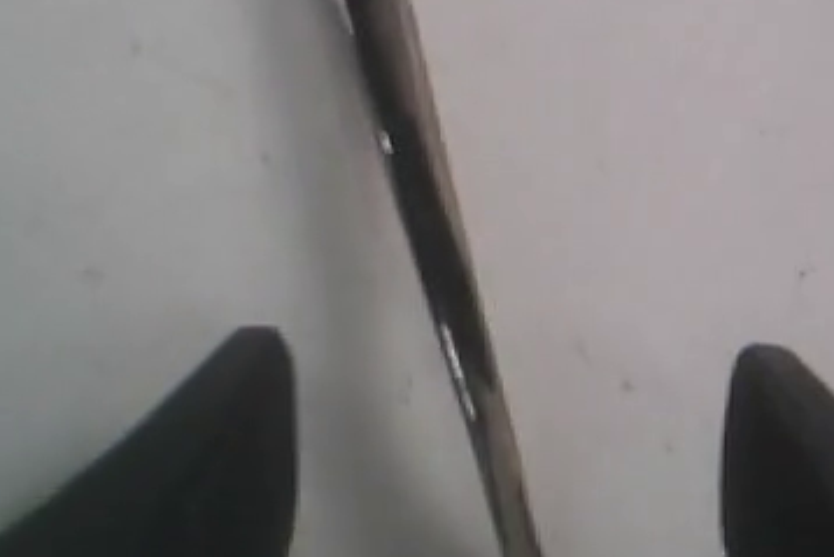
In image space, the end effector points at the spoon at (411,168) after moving up.
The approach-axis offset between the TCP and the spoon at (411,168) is 3 cm.
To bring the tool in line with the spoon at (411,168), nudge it left.
